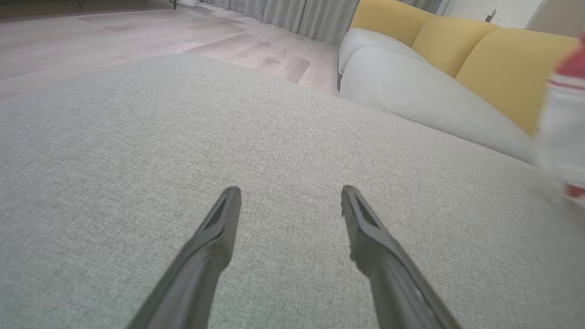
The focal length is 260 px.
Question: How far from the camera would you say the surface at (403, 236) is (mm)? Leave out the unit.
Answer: 198

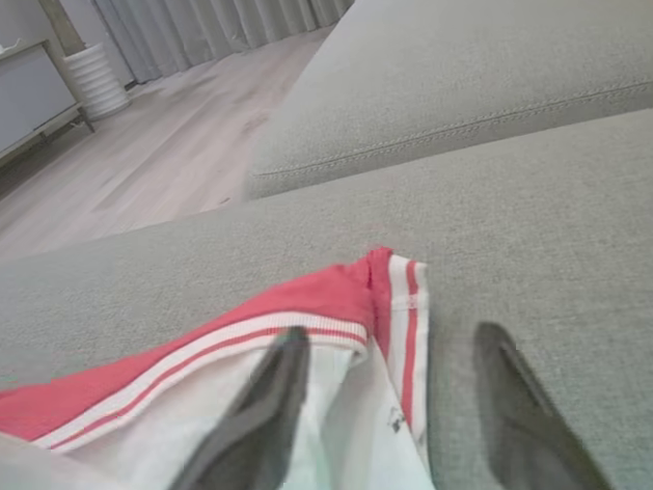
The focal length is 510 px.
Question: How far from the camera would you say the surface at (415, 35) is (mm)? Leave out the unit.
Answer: 703

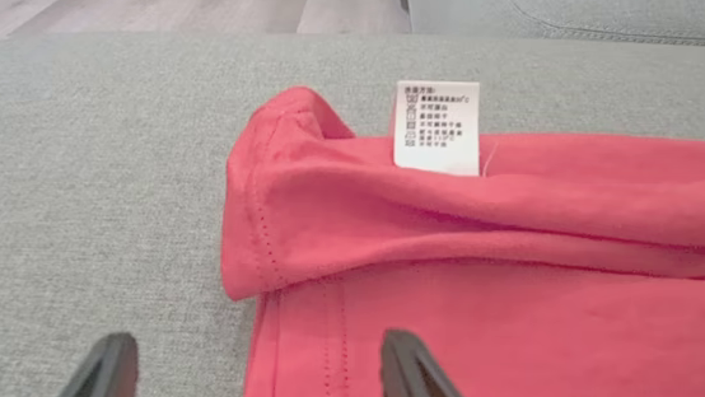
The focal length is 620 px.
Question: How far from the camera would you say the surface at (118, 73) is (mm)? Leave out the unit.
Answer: 342

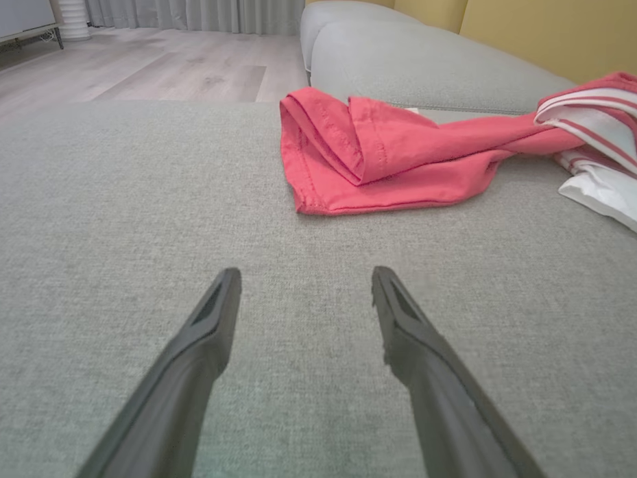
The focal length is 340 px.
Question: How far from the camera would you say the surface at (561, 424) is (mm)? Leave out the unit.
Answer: 128

